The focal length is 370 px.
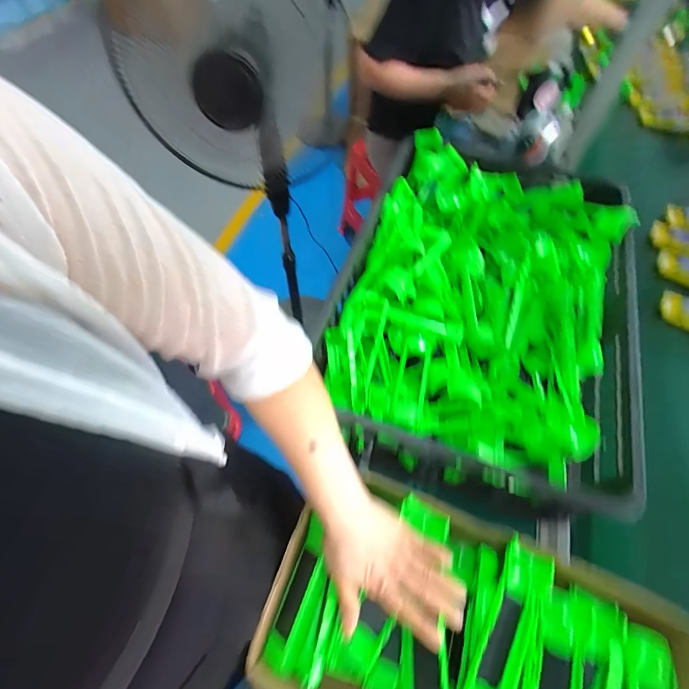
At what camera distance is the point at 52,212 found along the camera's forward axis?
0.505ft

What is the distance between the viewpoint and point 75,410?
158mm

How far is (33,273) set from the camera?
0.489 ft

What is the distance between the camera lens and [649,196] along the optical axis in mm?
1182

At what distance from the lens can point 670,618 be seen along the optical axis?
0.374 m

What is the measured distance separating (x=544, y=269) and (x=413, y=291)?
0.666 ft

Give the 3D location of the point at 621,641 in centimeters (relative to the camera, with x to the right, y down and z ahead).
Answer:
(28.2, 30.3, 37.6)

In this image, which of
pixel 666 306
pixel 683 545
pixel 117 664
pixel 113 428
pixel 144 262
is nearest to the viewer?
pixel 113 428

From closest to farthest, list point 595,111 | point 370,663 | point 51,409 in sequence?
point 51,409, point 370,663, point 595,111

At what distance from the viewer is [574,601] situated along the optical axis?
0.400 metres

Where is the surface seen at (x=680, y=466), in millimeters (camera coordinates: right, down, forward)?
(512, 185, 562)

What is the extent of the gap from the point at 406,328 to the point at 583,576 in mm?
362

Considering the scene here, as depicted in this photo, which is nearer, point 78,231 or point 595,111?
point 78,231

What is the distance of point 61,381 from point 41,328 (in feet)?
0.080

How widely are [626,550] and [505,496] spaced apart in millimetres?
225

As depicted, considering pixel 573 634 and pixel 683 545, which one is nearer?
pixel 573 634

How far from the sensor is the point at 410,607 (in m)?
0.365

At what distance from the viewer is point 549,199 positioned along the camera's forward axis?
2.173ft

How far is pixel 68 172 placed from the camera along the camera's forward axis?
161 millimetres

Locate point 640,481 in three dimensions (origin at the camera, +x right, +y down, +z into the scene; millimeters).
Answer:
(303, 140, 377)

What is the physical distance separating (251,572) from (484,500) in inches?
12.35

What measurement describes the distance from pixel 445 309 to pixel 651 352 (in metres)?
0.400

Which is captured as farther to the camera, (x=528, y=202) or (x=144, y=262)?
(x=528, y=202)
